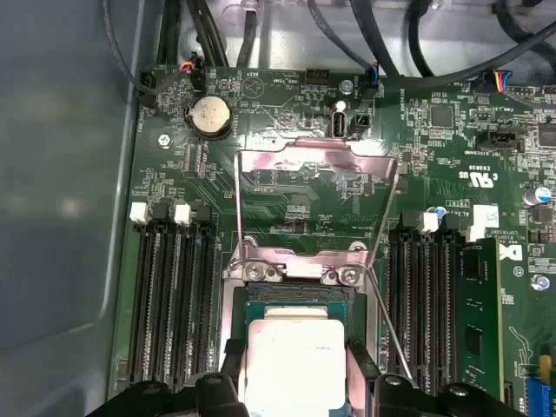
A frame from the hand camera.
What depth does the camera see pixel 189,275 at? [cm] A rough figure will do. 19 cm.
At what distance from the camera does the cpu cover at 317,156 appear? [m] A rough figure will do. About 0.20 m from the camera.
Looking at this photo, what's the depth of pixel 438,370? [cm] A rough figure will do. The depth is 18 cm.
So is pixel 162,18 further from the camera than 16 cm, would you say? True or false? True
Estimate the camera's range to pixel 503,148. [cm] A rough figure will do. Around 20 cm.
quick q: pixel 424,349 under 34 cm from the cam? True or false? True
